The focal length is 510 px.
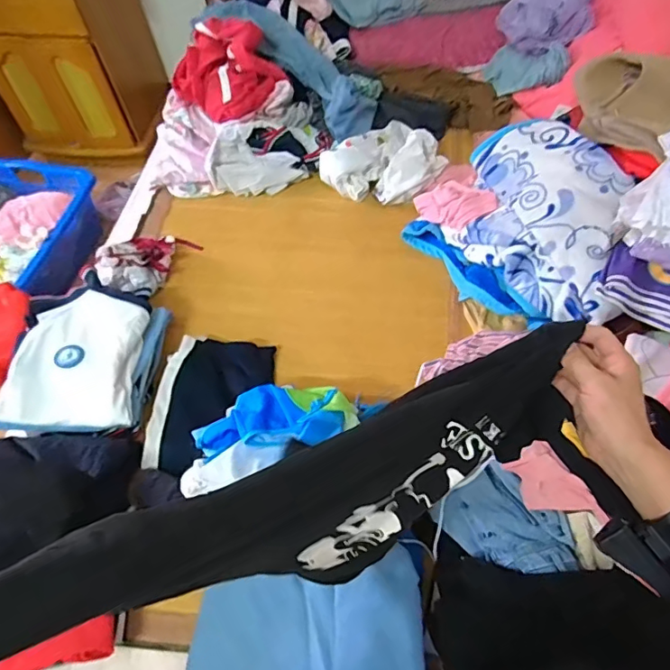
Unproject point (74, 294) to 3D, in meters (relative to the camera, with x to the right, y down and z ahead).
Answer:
(-0.485, -0.069, 1.039)

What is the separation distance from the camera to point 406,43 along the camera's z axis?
158.6 centimetres

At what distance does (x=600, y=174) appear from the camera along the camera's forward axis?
92.2 centimetres

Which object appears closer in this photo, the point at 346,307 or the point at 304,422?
the point at 304,422

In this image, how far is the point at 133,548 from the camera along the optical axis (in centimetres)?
29.9

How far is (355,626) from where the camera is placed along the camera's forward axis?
652mm

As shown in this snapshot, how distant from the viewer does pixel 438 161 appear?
1290mm

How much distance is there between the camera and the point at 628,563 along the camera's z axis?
387mm

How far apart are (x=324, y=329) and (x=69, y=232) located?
1.133 m

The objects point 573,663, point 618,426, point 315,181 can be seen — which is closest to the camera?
point 618,426

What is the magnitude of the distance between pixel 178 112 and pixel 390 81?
60.5 cm

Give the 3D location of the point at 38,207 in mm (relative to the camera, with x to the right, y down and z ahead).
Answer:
(-955, -400, 1845)

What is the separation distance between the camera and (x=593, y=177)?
92.8 centimetres

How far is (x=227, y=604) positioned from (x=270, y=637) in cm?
8.1

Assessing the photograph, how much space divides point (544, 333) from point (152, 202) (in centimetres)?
110.7

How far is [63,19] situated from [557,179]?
1678 mm

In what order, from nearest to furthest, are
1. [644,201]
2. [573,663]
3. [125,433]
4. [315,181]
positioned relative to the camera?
[573,663]
[644,201]
[125,433]
[315,181]

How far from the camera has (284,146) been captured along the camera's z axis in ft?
4.380

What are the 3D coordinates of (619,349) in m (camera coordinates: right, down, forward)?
(0.256, 0.013, 0.433)

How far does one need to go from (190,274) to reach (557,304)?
2.527 feet

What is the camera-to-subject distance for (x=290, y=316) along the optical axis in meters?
1.070

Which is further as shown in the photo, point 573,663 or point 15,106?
point 15,106

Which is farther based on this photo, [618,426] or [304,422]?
[304,422]
